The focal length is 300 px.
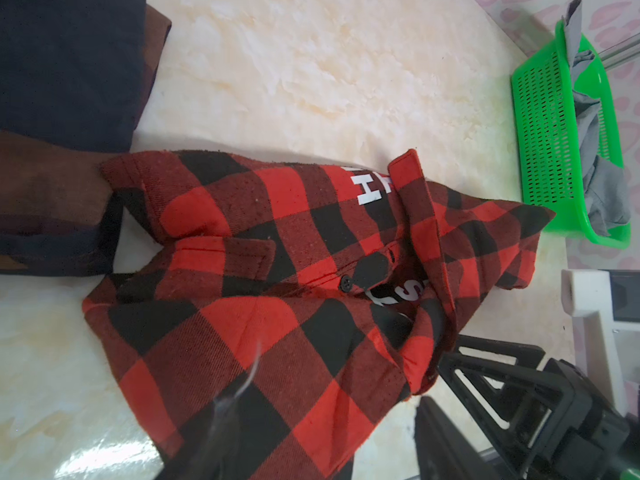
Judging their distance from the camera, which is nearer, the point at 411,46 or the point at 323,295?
the point at 323,295

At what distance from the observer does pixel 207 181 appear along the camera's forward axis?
180mm

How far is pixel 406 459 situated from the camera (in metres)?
0.320

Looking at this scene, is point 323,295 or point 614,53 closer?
point 323,295

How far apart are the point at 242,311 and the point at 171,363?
3.8cm

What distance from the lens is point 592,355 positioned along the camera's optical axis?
200mm

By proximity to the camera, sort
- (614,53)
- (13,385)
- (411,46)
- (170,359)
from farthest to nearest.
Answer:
1. (614,53)
2. (411,46)
3. (13,385)
4. (170,359)

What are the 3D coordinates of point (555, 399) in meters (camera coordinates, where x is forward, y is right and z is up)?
(0.181, 0.147, -0.093)

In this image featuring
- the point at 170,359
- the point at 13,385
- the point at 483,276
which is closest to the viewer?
the point at 170,359

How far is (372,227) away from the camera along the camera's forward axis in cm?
27.4

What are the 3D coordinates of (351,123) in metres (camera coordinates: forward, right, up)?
(0.339, 0.035, 0.123)

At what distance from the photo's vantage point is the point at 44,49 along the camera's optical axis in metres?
0.170

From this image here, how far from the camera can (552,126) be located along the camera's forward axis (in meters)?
0.502

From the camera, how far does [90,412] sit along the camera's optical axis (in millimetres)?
186

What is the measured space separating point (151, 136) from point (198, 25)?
0.106m

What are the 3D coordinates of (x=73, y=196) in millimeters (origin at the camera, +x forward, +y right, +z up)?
(166, -135, 22)

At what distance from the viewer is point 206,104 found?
0.251 metres

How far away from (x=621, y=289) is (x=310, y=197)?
0.713ft

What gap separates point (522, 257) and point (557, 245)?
1.140 feet

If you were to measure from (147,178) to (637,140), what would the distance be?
36.14 inches

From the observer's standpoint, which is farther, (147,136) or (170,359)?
(147,136)

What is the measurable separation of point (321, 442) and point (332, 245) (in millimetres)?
123

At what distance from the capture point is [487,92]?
0.531m
